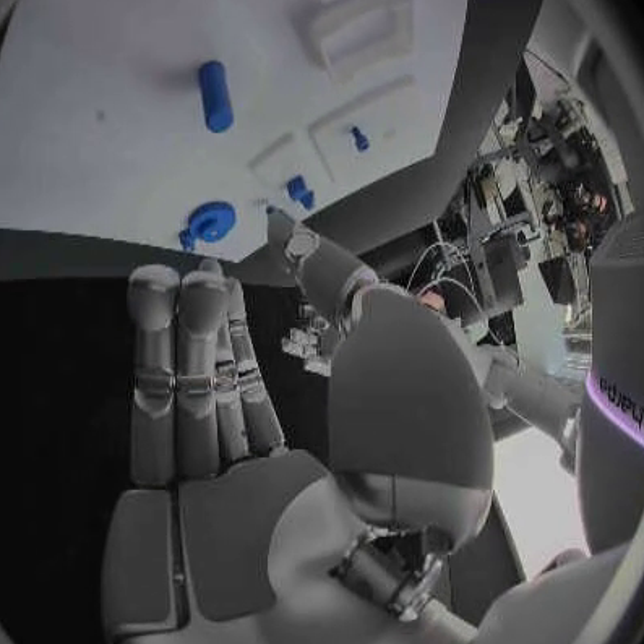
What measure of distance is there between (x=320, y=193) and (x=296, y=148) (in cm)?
10.7

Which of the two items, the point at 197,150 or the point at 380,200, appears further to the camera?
the point at 380,200

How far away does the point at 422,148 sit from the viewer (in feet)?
0.865

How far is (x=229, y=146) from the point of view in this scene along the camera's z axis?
161 mm

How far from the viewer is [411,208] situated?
1.650ft

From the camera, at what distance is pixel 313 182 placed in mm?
265

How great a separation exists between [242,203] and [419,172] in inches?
12.07

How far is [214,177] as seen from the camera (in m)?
0.186

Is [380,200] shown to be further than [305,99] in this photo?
Yes

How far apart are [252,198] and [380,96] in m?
0.173

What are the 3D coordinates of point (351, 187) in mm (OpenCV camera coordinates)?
(49, -167, 317)

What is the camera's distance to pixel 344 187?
0.310 metres

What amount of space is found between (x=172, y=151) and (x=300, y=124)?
116 millimetres

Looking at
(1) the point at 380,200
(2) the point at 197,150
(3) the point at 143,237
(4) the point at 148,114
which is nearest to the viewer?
(4) the point at 148,114

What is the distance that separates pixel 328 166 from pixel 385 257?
140.2 centimetres

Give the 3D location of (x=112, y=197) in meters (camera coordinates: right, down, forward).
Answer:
(-0.187, -0.095, 0.126)

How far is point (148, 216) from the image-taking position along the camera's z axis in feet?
0.584

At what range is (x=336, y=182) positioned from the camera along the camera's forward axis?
0.287m

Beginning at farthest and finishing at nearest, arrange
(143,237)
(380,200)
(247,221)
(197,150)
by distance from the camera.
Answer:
(380,200)
(247,221)
(143,237)
(197,150)

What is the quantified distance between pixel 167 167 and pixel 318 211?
0.855 feet

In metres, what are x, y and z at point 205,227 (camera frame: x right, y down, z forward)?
(-0.141, -0.094, 0.233)

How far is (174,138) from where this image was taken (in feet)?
0.401

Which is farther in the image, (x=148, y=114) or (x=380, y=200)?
(x=380, y=200)
